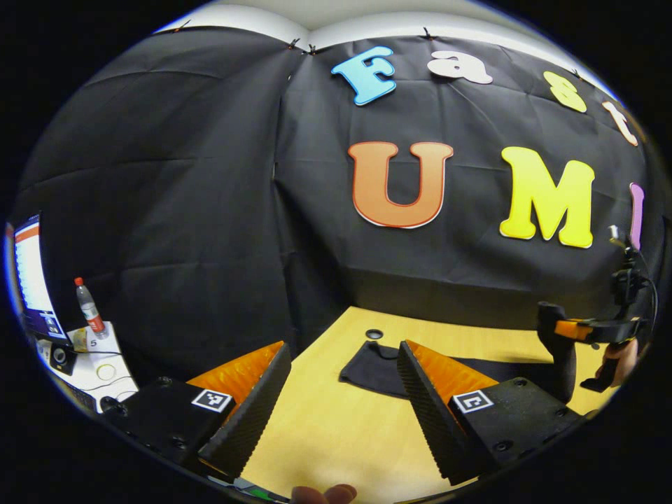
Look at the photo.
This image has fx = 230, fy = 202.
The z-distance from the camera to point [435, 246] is 0.573 meters.
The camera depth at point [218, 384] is 0.079 meters.
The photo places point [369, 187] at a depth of 0.627 meters.
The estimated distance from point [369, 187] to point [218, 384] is 0.637 meters.
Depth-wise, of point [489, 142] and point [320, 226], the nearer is point [489, 142].
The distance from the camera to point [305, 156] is 0.658 meters.
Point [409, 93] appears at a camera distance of 0.506 meters.
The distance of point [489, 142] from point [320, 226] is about 0.592 meters.
